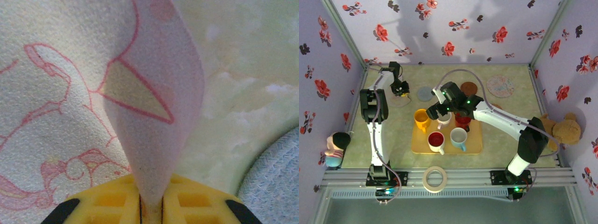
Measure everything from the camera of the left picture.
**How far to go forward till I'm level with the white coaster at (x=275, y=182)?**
13 mm.

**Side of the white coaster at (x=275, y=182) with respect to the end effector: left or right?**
Right.

